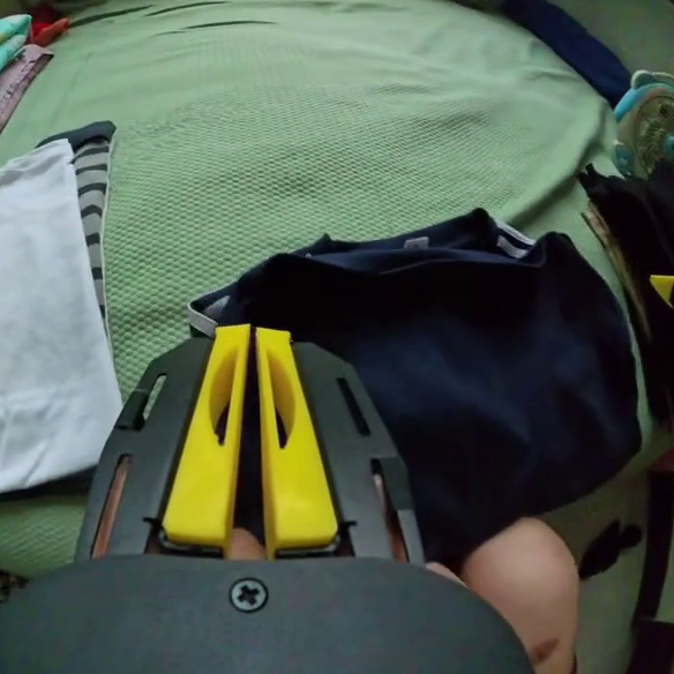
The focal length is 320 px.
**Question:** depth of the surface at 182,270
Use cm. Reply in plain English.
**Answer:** The distance between the lens and the surface at 182,270 is 26.2 cm.

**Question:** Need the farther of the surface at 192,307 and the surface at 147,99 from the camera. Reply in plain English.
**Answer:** Comparing the surface at 147,99 and the surface at 192,307, the more distant object is the surface at 147,99.

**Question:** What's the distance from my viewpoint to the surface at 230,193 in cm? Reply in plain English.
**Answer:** The distance between the lens and the surface at 230,193 is 29.7 cm.

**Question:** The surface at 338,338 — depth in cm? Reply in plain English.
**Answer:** In camera coordinates, the surface at 338,338 has a depth of 27.1 cm.

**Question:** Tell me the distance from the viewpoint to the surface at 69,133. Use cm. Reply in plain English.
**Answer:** The surface at 69,133 appears at a camera distance of 27.4 cm.

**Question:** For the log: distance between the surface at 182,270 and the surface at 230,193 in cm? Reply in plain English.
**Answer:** Going straight from the surface at 182,270 to the surface at 230,193 covers 9.9 cm.

